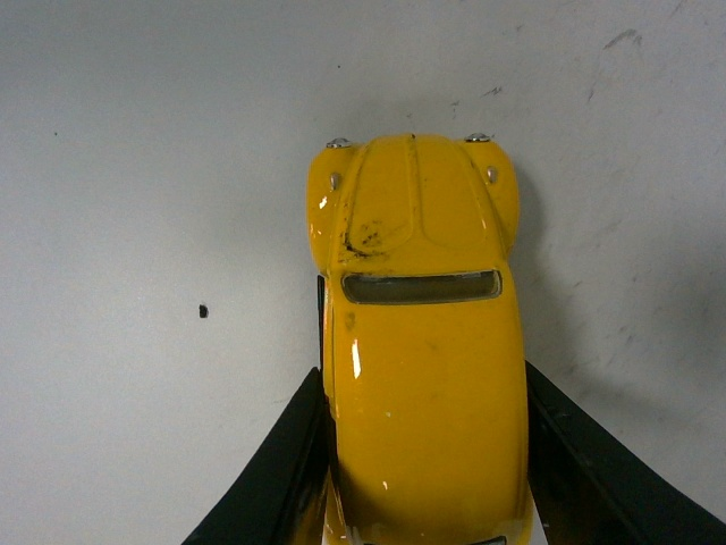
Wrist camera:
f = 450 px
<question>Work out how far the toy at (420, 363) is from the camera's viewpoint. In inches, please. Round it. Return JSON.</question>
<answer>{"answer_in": 3}</answer>
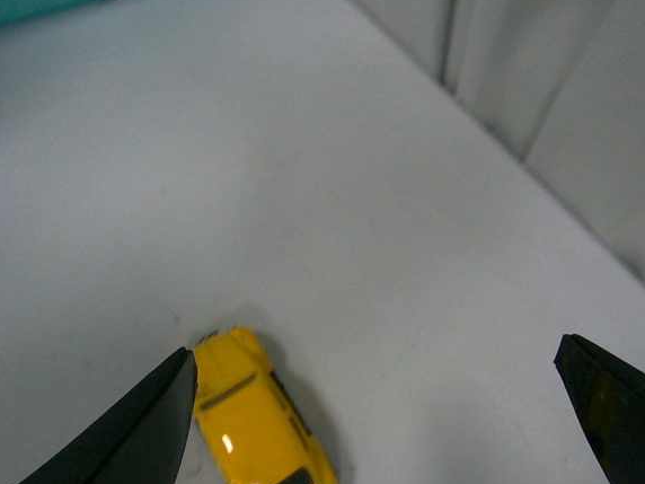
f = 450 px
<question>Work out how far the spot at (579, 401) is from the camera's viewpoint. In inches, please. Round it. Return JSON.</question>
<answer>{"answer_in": 4}</answer>
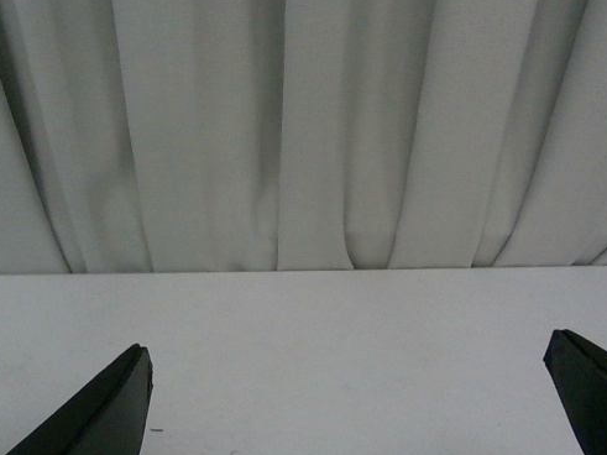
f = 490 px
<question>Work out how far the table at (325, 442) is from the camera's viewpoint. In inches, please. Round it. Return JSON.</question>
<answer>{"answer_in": 15}</answer>
